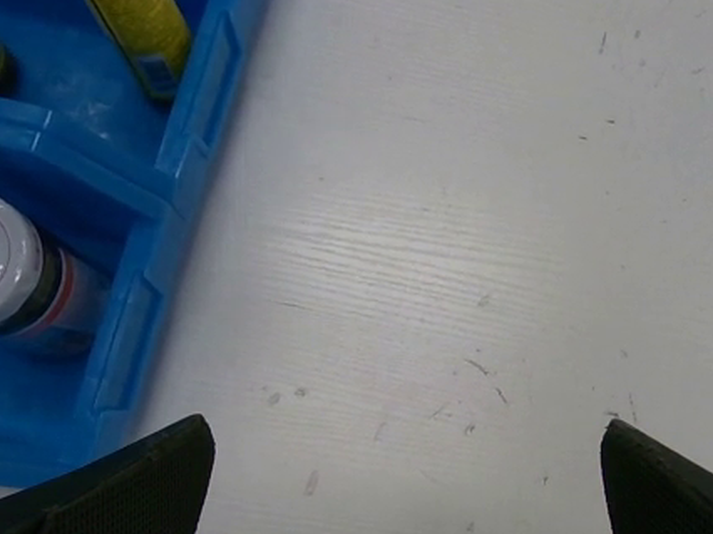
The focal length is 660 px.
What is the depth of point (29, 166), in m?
0.288
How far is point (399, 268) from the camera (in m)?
0.390
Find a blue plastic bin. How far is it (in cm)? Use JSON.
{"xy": [81, 96], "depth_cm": 39.6}
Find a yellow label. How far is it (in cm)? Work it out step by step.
Position in the image: (139, 12)
Endpoints: (121, 48), (182, 13)
Span in the image = √((182 − 121)² + (48 − 13)²) = 70 px
Physical span ≈ 3.7 cm
Distance from the camera = focal length × physical span ÷ span in the image = 660 × 3.7 ÷ 70 = 34.9 cm
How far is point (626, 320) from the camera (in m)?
0.392
